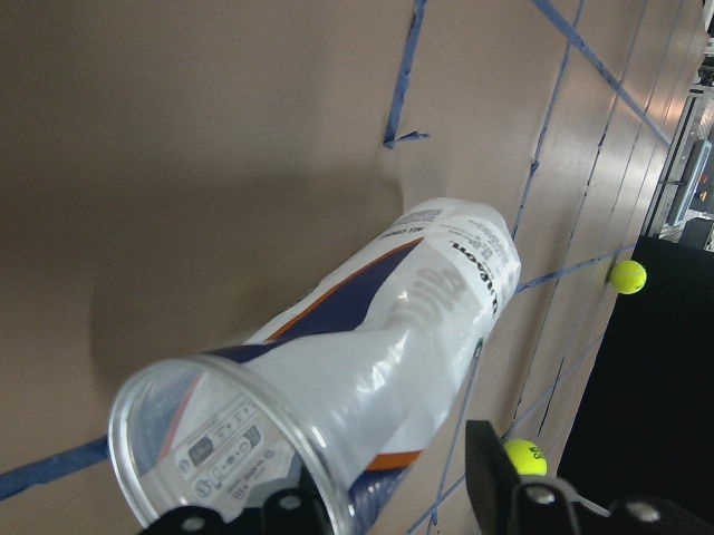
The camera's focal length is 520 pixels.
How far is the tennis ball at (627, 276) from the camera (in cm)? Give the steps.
Physical size: about 6.7 cm
Opposite edges: (616, 289), (640, 264)
Apparent size = sqrt((640 - 616)^2 + (289 - 264)^2) = 35 px
Depth = focal length * physical size / apparent size = 520 * 6.7 / 35 = 99.5 cm
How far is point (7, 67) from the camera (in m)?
0.125
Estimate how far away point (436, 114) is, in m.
0.296
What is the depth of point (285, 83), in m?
0.198
